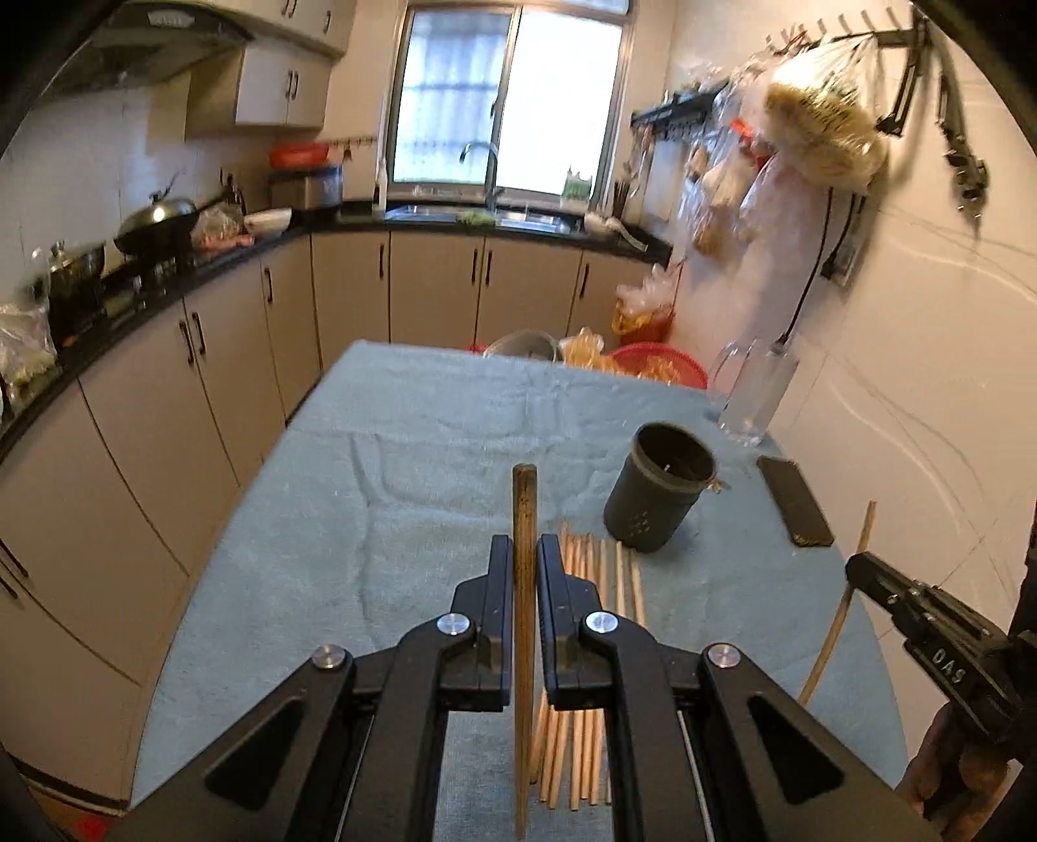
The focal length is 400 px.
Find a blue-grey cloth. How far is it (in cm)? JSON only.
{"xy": [422, 454], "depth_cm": 42.5}
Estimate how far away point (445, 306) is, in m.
1.509
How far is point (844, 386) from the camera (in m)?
0.515
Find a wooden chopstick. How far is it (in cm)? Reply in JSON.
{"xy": [524, 506], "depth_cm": 11.5}
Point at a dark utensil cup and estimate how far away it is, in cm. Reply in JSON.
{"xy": [658, 496], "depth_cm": 31.5}
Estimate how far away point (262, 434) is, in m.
1.247
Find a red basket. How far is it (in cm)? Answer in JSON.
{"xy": [662, 363], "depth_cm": 100.8}
